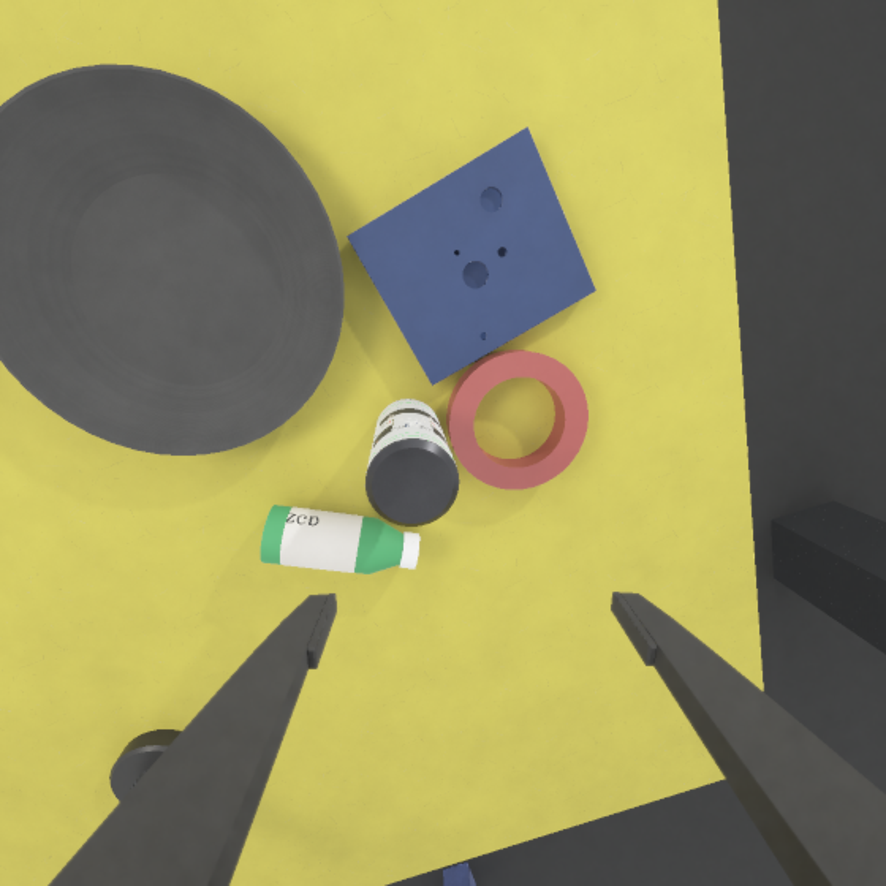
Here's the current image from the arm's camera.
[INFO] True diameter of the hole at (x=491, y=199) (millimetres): 17
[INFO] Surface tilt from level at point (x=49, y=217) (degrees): 29
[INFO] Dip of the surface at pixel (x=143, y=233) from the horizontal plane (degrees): 0
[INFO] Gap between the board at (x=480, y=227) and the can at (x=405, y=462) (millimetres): 17
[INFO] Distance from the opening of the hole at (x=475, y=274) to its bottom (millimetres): 6
